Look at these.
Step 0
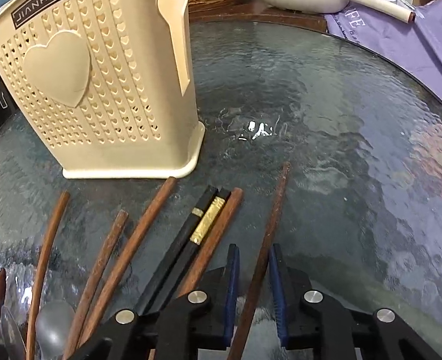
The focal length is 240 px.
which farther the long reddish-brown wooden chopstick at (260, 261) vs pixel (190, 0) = pixel (190, 0)
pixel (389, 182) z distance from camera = 0.148 metres
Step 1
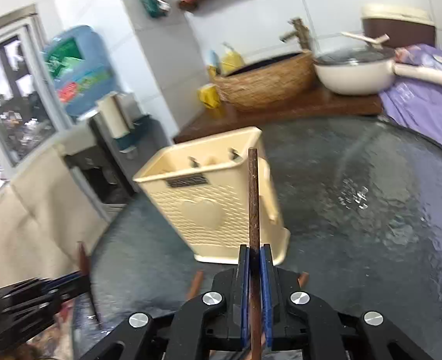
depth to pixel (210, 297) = 0.076 metres
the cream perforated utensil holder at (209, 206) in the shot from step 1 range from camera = 0.240 metres
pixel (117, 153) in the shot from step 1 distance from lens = 0.920 metres
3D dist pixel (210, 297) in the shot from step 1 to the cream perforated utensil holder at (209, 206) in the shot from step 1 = 0.164 metres
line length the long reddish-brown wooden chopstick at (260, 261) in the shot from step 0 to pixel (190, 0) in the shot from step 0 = 0.681 metres
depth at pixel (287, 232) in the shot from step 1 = 0.297 metres
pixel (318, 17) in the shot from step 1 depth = 0.816 metres
